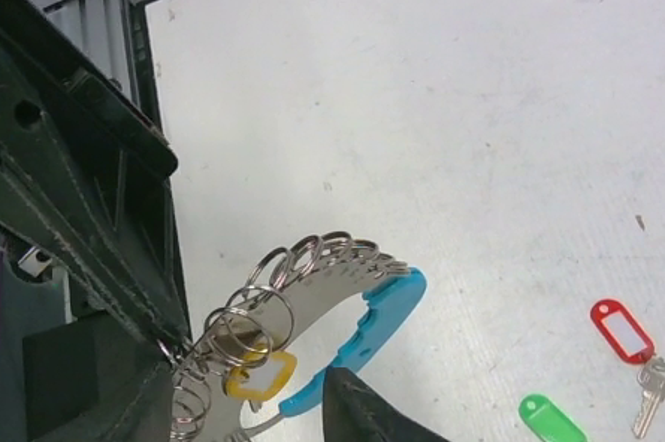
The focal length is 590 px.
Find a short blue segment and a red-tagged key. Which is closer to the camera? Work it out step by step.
Short blue segment: at (392, 300), depth ≈ 21.2 cm
Red-tagged key: at (631, 344), depth ≈ 38.9 cm
Comparison: 21.2 < 38.9
Closer: short blue segment
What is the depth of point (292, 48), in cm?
55.5
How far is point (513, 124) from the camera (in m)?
0.465
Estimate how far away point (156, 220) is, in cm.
22.0
